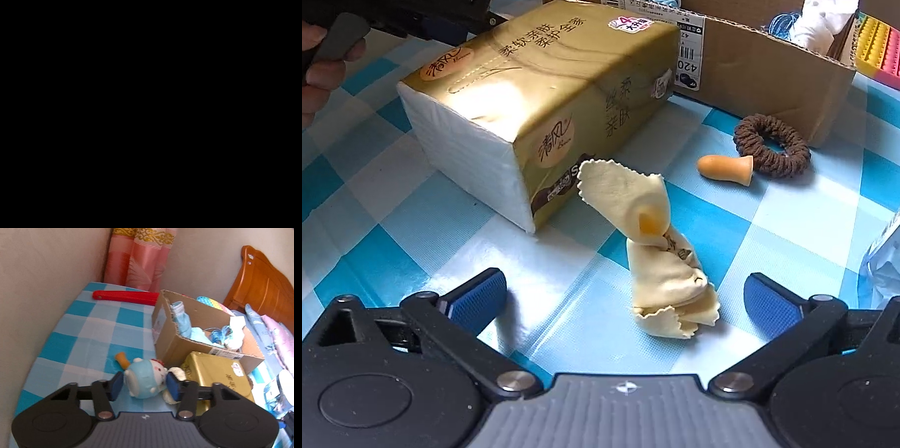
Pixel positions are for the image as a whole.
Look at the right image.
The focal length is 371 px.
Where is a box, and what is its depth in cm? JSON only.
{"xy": [758, 67], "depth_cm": 20.3}
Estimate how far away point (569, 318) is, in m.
0.14
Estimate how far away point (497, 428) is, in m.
0.04
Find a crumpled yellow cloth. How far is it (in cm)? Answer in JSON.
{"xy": [664, 245], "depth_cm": 12.2}
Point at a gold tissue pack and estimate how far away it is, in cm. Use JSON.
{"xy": [540, 97], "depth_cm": 14.5}
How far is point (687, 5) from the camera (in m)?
0.32
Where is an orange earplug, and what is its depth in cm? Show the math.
Pixel: (726, 166)
Edge pixels: (697, 169), (753, 170)
Apparent span = sqrt((753 - 697)^2 + (170 - 169)^2) = 56 px
Physical span ≈ 3.0 cm
Distance = focal length * physical span / apparent span = 371 * 3.0 / 56 = 19.9 cm
